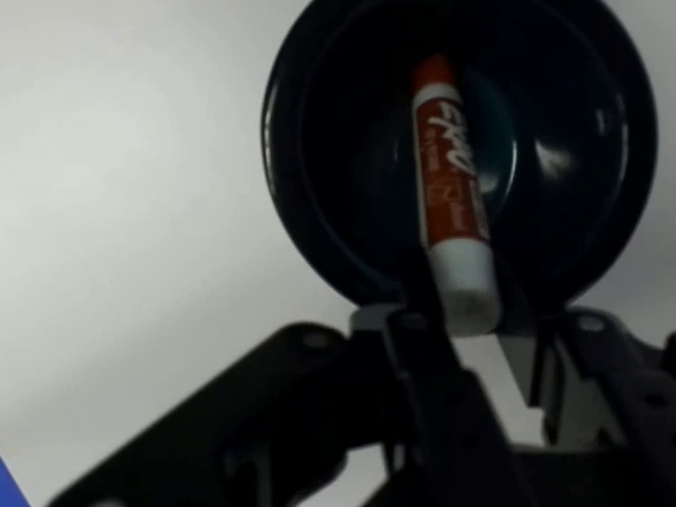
Input: How wide is the red marker, for grasping purposes in centimeters?
Output: Looks like 1.5 centimetres.
Input: Checking: how far is the red marker from my camera right now in centimeters?
Output: 16.9 centimetres, roughly.
